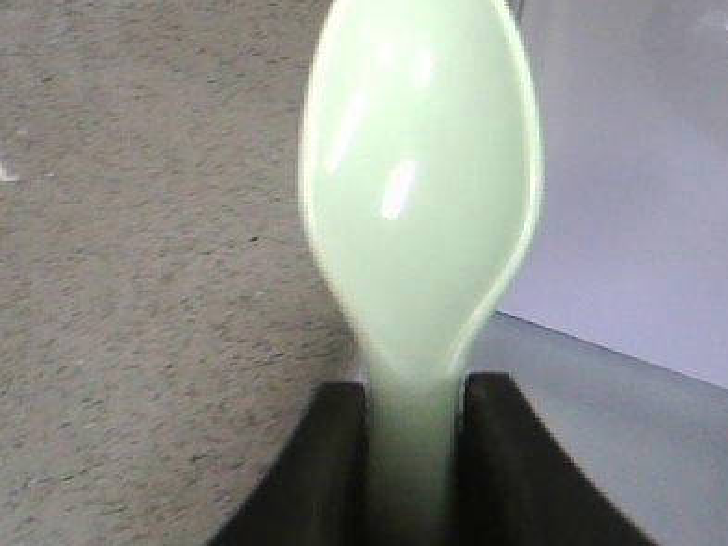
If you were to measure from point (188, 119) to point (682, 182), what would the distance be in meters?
0.545

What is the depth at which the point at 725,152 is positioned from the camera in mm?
793

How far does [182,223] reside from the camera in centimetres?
44.7

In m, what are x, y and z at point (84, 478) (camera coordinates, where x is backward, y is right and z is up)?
(-0.389, -0.115, -0.084)

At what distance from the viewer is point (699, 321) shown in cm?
105.8

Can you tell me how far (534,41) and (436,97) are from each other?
0.674 metres

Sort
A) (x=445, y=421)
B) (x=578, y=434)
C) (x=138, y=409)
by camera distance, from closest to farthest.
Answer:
(x=445, y=421)
(x=138, y=409)
(x=578, y=434)

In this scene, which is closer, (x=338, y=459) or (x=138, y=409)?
(x=338, y=459)

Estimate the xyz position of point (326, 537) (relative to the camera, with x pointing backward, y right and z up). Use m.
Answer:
(-0.082, -0.003, -0.023)

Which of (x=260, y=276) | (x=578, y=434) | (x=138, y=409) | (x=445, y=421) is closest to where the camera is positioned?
(x=445, y=421)

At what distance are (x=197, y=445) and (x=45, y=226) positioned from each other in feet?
0.443

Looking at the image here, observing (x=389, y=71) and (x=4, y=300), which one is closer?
(x=389, y=71)

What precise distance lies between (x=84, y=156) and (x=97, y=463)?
0.159 m

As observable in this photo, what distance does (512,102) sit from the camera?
0.120 m

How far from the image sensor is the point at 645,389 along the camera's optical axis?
130.1 cm

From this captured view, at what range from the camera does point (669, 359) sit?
117.1 cm

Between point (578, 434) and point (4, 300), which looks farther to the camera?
point (578, 434)

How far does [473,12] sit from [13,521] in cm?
33.1

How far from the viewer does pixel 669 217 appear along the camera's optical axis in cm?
90.6

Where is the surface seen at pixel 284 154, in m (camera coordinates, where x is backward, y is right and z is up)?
(-0.466, -0.041, 0.061)

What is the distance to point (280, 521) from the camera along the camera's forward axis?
3.32 inches

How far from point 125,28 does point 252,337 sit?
0.674ft

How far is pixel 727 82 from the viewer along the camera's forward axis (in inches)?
28.26
